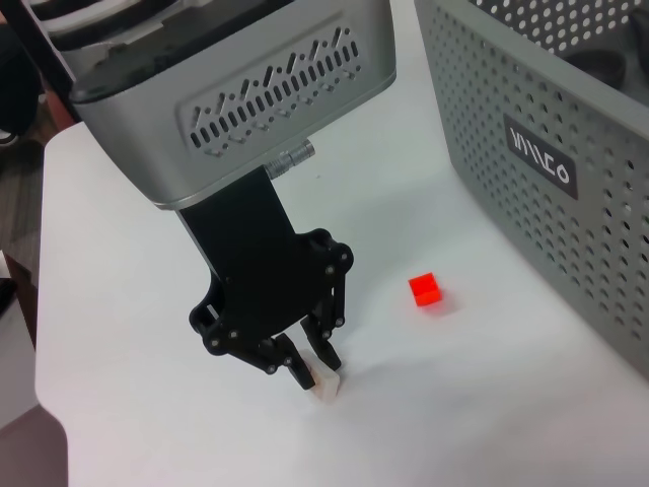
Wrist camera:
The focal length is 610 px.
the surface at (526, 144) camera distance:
11.5 inches
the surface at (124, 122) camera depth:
7.0 inches
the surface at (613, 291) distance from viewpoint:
11.1 inches
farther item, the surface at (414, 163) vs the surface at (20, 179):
the surface at (20, 179)
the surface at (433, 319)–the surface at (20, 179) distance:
102.6 inches
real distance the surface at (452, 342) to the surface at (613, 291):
3.9 inches
